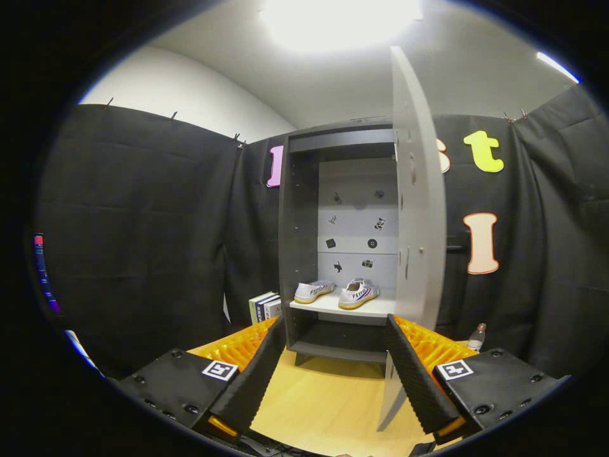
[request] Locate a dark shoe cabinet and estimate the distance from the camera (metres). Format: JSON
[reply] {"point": [300, 242], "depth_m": 0.737}
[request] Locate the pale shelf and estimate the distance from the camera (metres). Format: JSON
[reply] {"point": [327, 306], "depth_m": 0.595}
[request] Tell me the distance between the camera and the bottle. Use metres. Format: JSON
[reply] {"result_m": 0.432}
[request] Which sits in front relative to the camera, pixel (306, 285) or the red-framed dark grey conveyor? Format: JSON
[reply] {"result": null}
